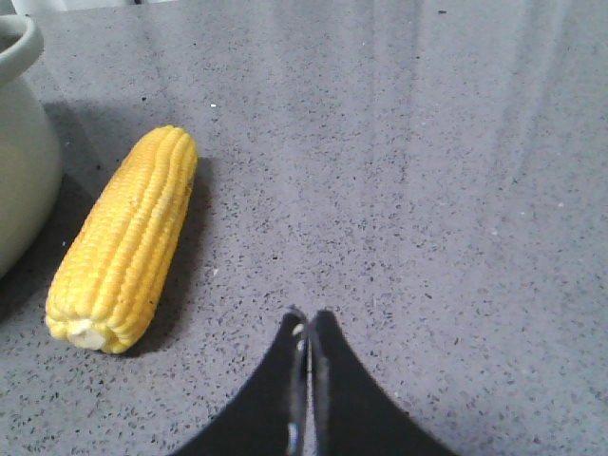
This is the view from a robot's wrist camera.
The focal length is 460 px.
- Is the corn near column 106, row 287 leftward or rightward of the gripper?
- Left
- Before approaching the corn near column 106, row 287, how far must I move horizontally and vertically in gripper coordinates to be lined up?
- Left: 92 millimeters, down: 34 millimeters
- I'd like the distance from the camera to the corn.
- 215 millimeters
